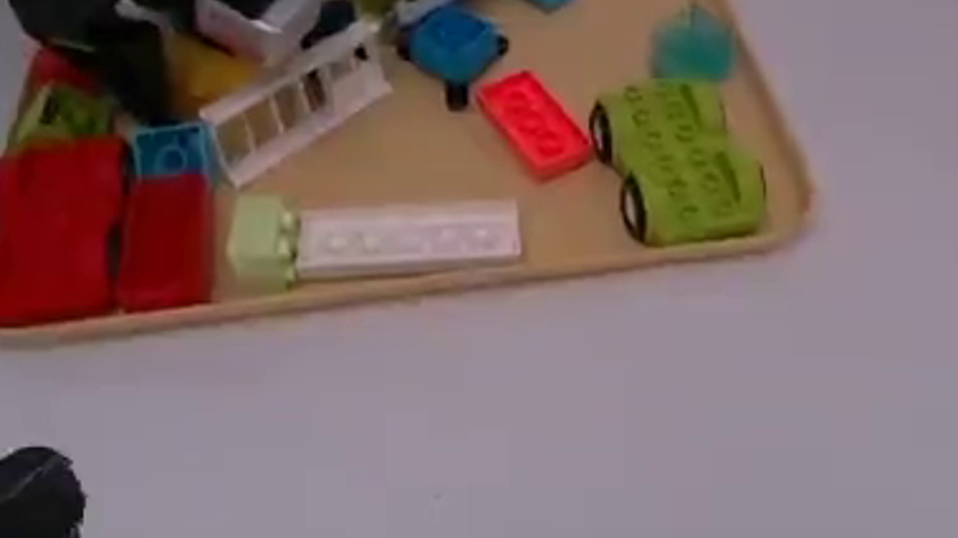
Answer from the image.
Q1. Along the viewing direction, how far away is the car at (x=691, y=188)?
A1. Depth: 17.5 inches.

Q2. Along the gripper's forward direction, how far do the fingertips have left to the wheel at (x=635, y=213)?
A2. 12.3 inches.

Q3. How far sideways must you move the gripper to be aligned with the wheel at (x=635, y=213)?
A3. From here, 1.4 inches right.

Q4. Right or left: which way to slide the gripper toward the car at (x=691, y=188)?
A4. For the car at (x=691, y=188), it's right.

